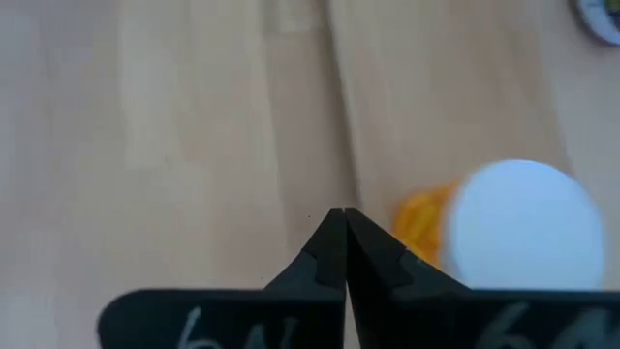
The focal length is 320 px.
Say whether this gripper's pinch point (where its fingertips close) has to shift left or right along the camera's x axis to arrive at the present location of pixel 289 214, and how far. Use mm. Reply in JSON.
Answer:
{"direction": "left", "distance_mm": 23}

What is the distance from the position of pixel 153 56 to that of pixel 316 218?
0.492ft

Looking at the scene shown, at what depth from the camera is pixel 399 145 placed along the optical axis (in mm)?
157

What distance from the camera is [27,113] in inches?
7.68

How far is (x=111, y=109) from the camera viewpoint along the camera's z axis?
19.8 centimetres

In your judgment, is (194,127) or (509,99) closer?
(509,99)

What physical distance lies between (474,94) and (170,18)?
19.5cm

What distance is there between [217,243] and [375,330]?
0.464 ft

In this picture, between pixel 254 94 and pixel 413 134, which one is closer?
pixel 413 134

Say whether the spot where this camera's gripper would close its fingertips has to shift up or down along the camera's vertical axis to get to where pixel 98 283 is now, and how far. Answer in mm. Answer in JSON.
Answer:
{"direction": "down", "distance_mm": 47}

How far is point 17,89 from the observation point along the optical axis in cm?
19.7

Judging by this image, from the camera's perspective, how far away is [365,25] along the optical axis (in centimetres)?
16.7

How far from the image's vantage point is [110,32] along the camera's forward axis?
205 mm

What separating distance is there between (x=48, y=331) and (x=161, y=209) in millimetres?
92

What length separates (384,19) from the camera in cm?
16.8

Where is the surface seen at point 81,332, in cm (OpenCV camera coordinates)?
(-13.2, 9.2, 18.0)

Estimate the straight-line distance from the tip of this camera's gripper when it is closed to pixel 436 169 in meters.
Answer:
0.07

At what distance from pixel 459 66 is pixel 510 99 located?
0.103ft

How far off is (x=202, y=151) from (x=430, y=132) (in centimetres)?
13.5

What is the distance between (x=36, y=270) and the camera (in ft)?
0.60

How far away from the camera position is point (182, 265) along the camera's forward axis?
0.19 m

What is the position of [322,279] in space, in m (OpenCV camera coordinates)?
(0.003, 0.021, 0.061)

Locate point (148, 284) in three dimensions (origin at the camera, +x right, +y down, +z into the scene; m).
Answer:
(-0.095, 0.067, 0.185)

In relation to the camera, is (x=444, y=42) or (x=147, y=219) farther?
(x=147, y=219)

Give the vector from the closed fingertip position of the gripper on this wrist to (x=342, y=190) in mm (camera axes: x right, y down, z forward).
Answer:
(11, -7, 89)
